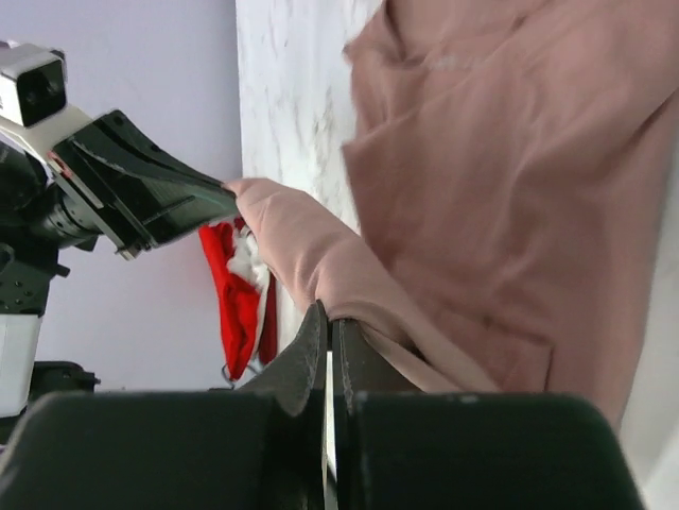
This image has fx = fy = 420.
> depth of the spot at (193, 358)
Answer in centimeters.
102.6 cm
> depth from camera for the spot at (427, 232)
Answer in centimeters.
28.1 cm
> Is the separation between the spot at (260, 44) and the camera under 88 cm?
yes
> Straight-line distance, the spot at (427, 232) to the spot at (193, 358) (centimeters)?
89.6 cm
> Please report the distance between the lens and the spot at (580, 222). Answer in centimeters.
18.6 cm
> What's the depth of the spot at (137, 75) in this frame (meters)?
0.755 m
